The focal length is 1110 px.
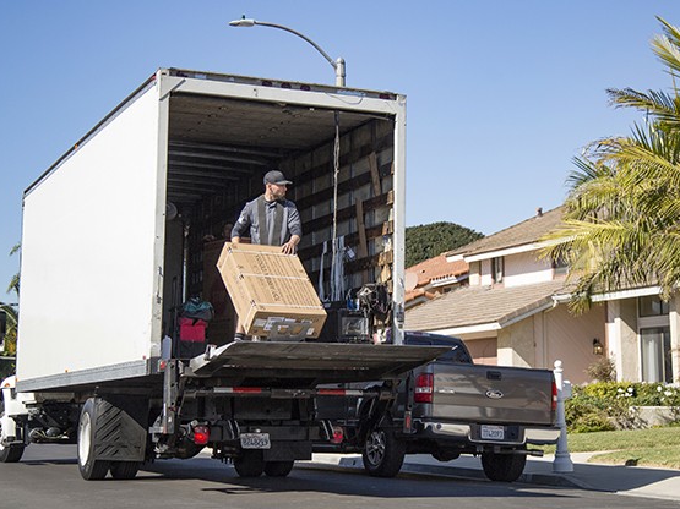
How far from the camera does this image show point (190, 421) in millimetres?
11919

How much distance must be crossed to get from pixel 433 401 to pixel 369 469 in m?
1.95

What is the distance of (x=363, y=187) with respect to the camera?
520 inches

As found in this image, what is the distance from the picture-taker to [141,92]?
38.0 feet

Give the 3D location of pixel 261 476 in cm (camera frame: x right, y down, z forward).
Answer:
(-106, 300, 1503)

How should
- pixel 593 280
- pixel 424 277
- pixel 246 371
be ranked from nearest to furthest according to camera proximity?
1. pixel 246 371
2. pixel 593 280
3. pixel 424 277

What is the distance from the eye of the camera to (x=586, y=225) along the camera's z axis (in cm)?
1890

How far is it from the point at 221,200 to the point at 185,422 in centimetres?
575

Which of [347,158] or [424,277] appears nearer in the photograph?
[347,158]

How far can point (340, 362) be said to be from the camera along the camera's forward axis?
11594mm

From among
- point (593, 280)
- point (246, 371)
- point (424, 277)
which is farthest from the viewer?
point (424, 277)

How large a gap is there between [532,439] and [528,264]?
2033cm

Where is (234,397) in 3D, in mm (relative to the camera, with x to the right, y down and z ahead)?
(-1125, 1525, 11917)

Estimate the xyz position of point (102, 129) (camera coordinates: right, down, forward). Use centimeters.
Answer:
(-276, -146, 1302)

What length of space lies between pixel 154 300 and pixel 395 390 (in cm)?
323

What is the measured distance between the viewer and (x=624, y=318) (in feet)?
97.3

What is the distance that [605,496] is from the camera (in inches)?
499

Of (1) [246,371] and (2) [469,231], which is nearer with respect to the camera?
(1) [246,371]

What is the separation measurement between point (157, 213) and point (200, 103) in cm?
178

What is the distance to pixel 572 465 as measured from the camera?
15965mm

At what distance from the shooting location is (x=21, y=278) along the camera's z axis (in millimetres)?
17998

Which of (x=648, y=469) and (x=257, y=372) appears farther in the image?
(x=648, y=469)

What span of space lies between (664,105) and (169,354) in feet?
32.4
